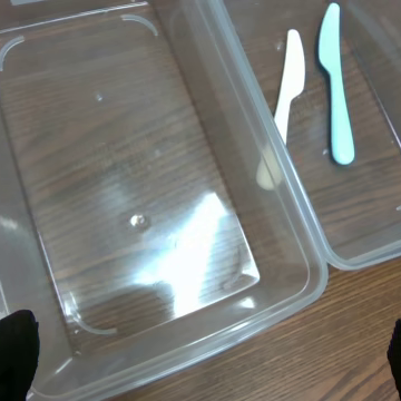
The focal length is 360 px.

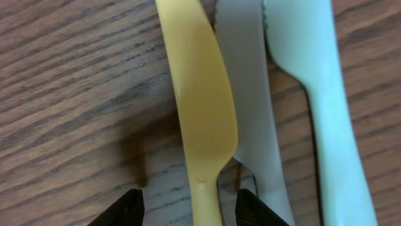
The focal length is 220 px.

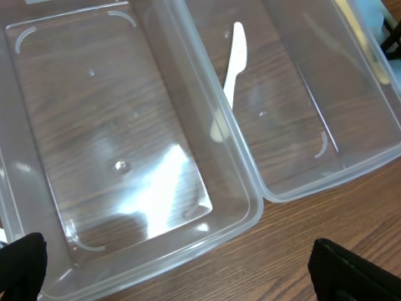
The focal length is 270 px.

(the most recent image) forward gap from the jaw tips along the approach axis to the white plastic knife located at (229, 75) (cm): 28
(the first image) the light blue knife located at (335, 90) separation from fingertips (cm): 32
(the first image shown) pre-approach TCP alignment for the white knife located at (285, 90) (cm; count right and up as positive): (7, 1)
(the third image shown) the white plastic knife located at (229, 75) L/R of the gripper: right
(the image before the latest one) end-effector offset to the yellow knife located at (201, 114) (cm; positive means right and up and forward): (1, 4, 1)
